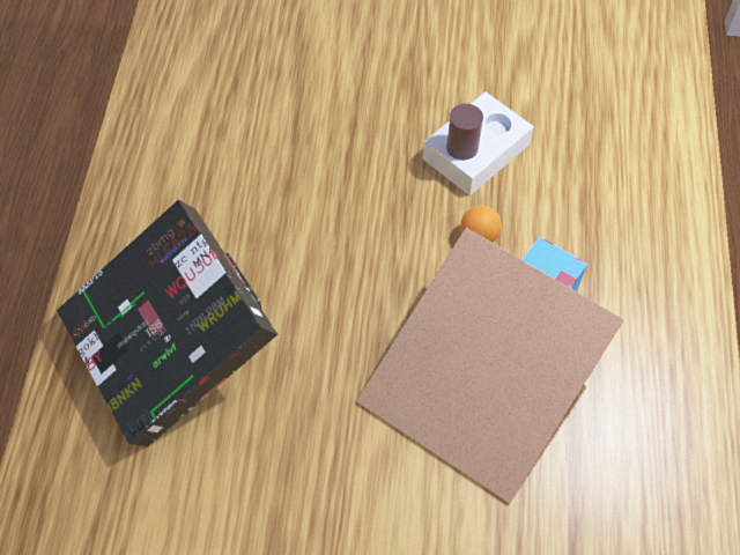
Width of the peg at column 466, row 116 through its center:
3.5 centimeters
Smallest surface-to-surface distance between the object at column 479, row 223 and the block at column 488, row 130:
3.3 centimeters
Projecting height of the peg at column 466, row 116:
5.2 centimeters
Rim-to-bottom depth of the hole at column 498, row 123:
1.4 centimeters
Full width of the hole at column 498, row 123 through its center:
3.0 centimeters
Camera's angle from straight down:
31°
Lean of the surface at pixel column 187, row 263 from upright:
62°
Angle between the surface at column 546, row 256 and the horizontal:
0°
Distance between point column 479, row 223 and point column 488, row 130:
14.3 centimeters
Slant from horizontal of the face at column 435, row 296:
24°
